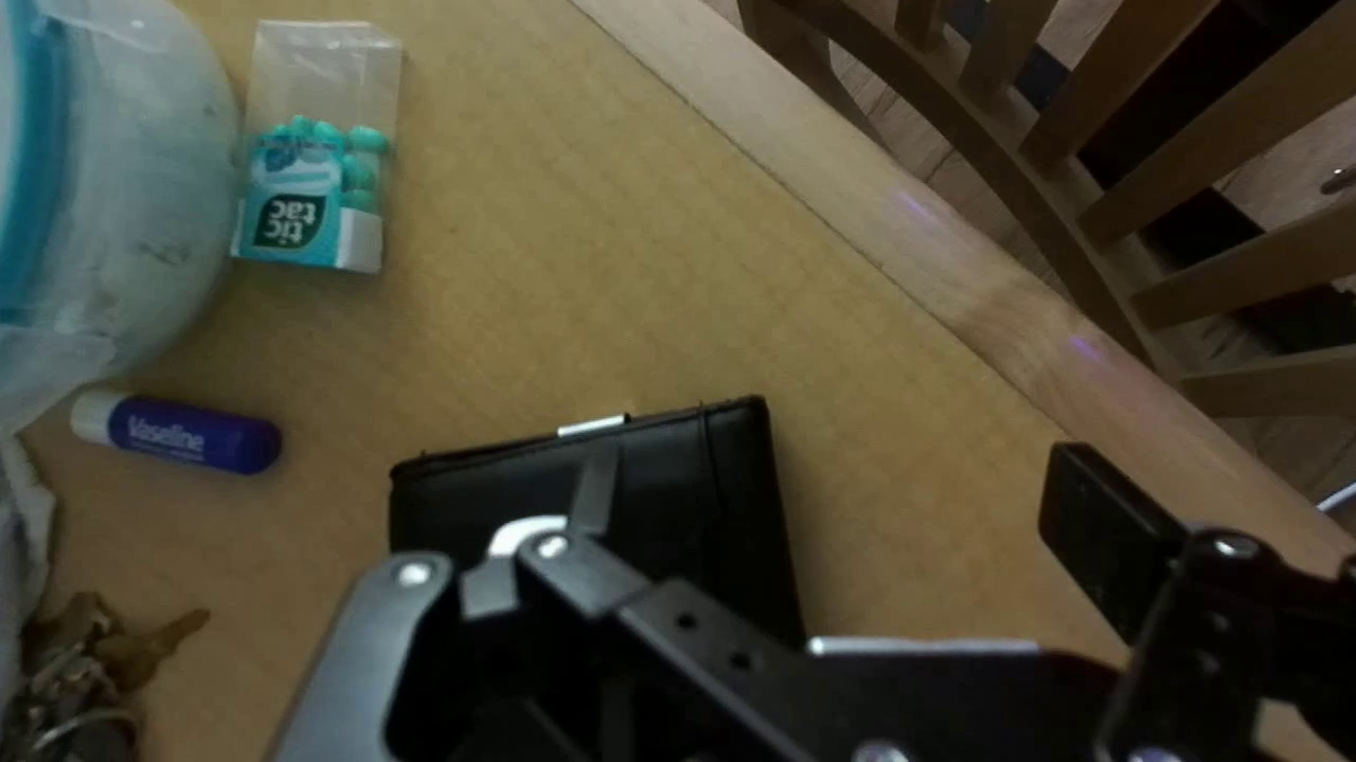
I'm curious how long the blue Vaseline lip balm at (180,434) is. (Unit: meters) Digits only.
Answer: 0.072
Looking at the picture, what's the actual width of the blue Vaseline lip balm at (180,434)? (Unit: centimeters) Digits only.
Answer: 1.8
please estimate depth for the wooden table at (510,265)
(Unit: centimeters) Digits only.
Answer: 23.0
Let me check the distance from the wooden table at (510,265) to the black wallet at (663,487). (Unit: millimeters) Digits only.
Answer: 84
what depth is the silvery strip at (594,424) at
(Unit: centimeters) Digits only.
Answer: 21.6
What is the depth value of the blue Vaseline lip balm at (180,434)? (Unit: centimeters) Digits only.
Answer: 24.1
